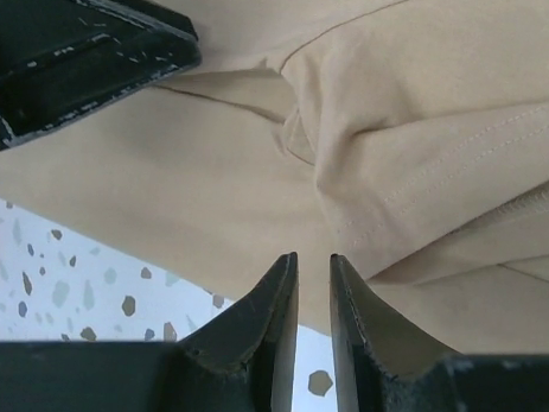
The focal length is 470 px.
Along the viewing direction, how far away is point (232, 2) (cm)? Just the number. 23.1
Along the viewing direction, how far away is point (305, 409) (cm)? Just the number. 23.8
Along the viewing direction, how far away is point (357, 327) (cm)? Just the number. 8.7
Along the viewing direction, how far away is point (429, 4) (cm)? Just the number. 16.7
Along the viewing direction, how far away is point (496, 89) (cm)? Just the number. 15.9
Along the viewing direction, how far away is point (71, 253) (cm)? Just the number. 34.5
